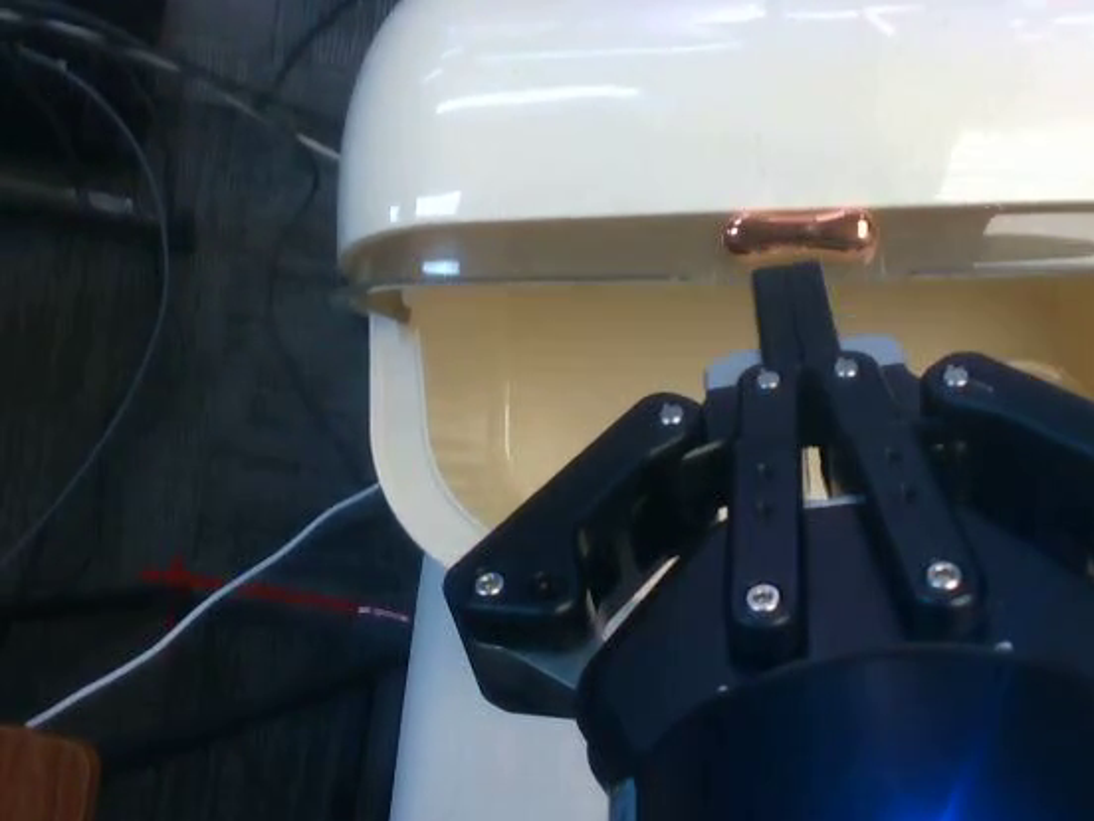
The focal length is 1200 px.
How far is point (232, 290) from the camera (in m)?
1.489
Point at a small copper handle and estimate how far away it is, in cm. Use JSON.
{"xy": [839, 236], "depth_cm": 34.5}
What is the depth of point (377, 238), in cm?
37.6
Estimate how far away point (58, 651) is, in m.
1.485
